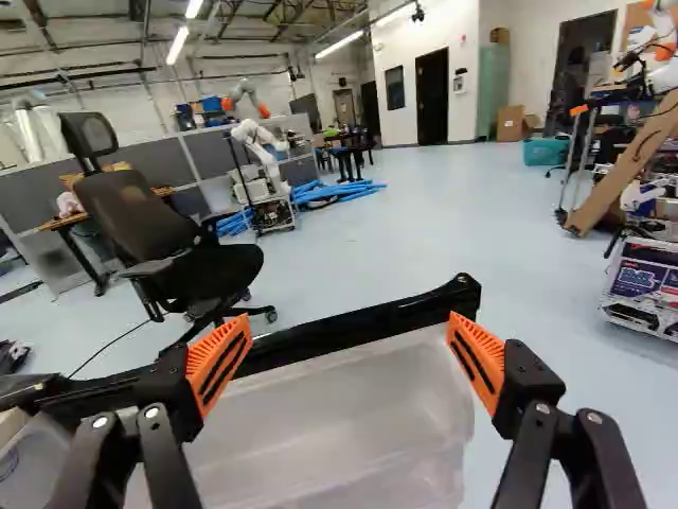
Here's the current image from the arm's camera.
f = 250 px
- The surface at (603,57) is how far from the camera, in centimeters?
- 451.5 centimeters
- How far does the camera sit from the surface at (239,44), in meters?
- 6.442 meters
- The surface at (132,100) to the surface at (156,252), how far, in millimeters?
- 7148 millimeters
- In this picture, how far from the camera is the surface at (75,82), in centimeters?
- 503.6 centimeters
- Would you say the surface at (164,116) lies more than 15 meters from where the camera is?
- no
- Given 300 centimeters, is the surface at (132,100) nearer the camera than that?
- no
